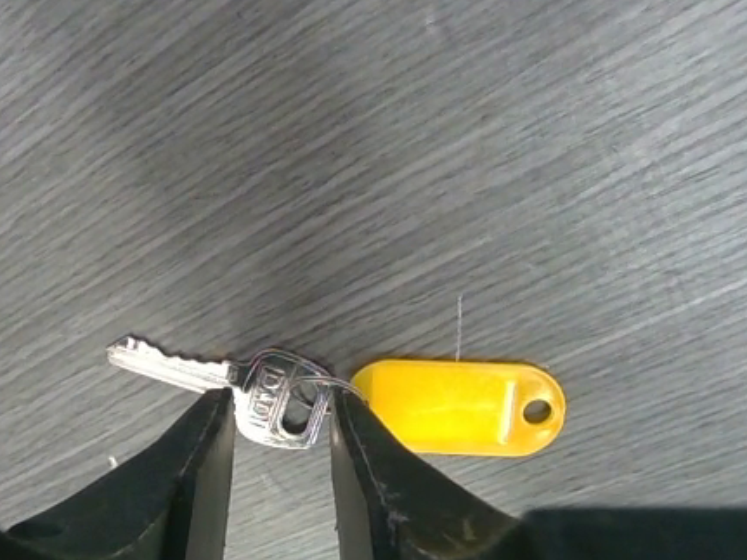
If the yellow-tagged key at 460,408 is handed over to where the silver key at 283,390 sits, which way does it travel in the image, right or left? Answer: left
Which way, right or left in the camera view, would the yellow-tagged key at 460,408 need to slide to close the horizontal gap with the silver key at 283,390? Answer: left
